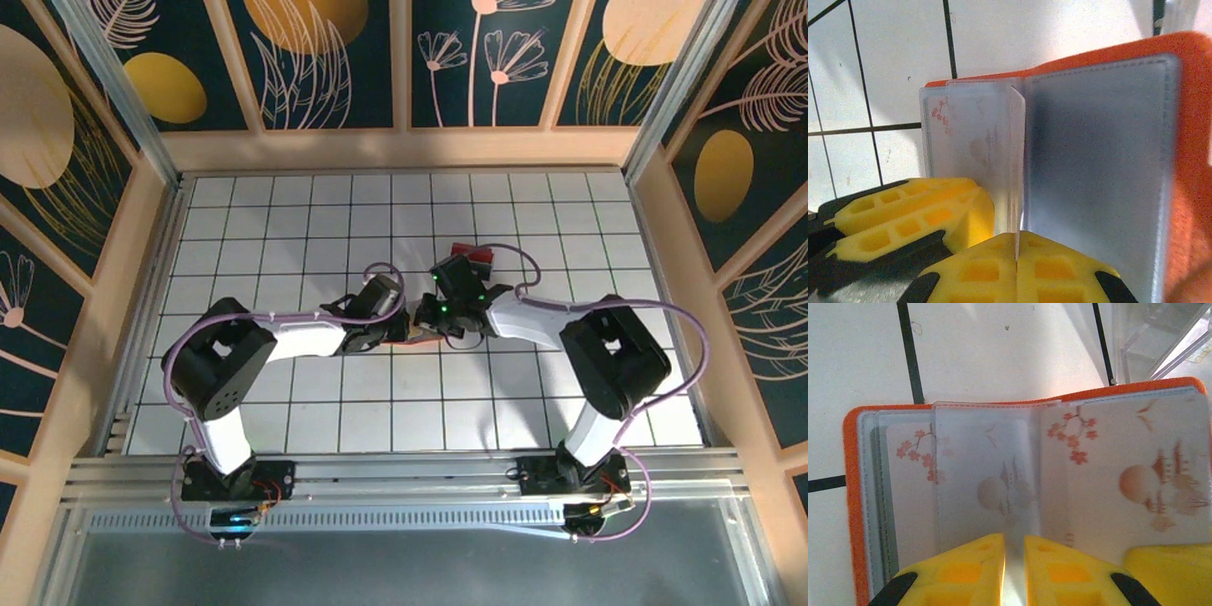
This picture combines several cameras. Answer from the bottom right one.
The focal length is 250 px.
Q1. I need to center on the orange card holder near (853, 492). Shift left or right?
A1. left

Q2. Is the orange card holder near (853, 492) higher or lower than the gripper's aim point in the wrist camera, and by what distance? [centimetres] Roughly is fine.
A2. up 2

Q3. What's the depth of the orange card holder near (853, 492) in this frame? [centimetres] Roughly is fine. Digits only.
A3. 9

